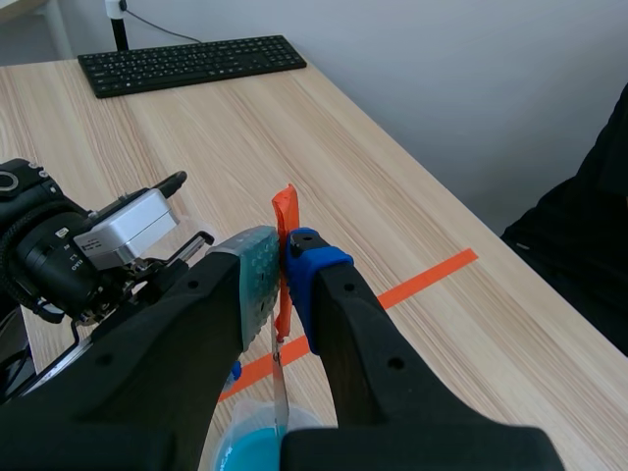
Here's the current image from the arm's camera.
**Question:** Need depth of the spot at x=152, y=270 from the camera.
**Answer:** 273 mm

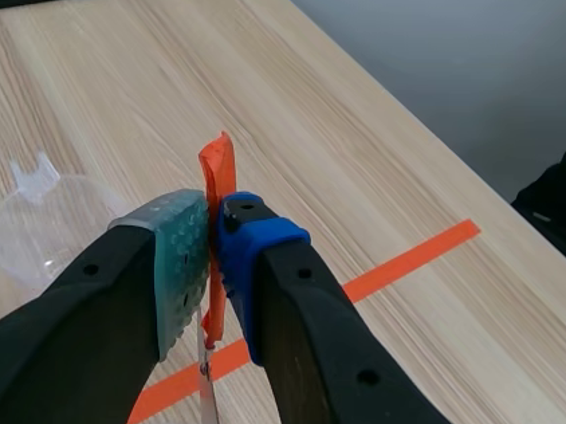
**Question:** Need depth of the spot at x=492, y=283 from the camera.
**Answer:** 523 mm

